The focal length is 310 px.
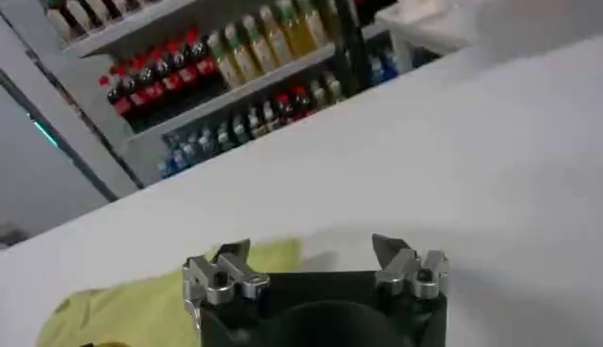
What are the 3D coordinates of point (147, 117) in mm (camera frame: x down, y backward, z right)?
(-250, -1254, -638)

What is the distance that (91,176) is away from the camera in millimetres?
1926

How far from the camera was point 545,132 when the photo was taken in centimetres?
29.2

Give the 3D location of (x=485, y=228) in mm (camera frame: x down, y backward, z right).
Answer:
(37, -237, 138)

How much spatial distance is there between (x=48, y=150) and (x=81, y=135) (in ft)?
0.776

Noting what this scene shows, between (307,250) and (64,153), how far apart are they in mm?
2119

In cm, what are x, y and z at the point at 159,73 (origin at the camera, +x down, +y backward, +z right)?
(-39.7, -115.8, -54.4)

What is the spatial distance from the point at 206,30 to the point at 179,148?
1.750ft

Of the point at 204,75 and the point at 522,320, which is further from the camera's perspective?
the point at 204,75

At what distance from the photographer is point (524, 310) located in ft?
0.599

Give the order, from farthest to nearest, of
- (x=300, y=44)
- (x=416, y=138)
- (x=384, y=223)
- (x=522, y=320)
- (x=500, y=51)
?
(x=300, y=44) > (x=500, y=51) > (x=416, y=138) > (x=384, y=223) > (x=522, y=320)

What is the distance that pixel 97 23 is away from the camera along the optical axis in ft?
3.554

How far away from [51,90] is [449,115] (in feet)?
6.780

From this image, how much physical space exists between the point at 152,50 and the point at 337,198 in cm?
121.9

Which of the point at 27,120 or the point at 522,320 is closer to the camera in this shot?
the point at 522,320

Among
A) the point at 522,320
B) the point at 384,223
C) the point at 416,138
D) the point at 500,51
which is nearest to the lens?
the point at 522,320

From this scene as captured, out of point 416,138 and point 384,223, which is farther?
point 416,138

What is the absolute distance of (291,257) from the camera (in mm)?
291

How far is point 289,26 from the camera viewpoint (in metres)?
1.140

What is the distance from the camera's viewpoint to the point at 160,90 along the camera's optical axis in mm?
1178

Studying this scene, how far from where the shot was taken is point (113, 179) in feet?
6.494

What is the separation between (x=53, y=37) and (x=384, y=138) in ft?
4.335

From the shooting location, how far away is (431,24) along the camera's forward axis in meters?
0.702
